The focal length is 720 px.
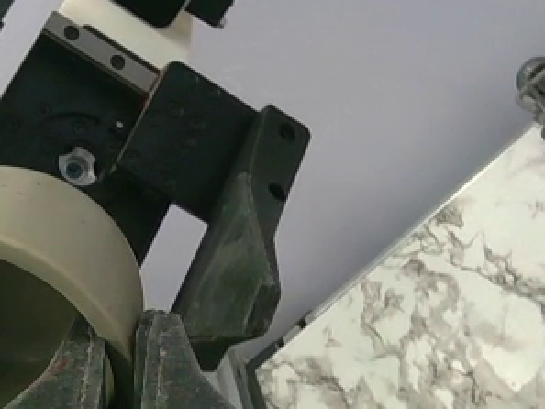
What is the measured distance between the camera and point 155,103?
26.2 cm

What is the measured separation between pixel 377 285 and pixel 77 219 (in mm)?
542

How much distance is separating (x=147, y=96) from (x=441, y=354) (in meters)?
0.355

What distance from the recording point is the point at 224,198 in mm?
251

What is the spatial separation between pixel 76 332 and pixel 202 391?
3.8 cm

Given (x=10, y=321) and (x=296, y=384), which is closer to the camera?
(x=10, y=321)

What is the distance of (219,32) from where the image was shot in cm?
62.6

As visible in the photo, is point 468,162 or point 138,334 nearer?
point 138,334

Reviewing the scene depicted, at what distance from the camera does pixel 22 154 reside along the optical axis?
241mm

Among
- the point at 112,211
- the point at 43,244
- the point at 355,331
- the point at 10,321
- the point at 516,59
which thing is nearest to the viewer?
the point at 43,244

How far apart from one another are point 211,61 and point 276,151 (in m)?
0.391

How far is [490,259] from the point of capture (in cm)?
57.8

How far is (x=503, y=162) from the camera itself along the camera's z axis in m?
0.651

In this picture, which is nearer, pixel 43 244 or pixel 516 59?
pixel 43 244

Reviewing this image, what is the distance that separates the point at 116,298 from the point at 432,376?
0.443 m

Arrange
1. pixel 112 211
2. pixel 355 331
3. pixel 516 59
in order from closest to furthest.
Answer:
pixel 112 211
pixel 355 331
pixel 516 59

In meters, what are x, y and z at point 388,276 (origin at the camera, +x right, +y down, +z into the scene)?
(0.099, 0.064, 0.651)

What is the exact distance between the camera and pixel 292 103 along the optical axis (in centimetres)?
66.2

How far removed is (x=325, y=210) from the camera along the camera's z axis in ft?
2.318

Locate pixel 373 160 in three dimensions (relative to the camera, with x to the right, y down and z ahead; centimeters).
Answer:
(9.2, -4.0, 69.6)

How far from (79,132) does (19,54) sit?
38.1 cm

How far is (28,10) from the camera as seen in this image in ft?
1.920

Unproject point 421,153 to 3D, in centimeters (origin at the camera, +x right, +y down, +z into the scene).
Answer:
(13.6, -4.7, 70.2)
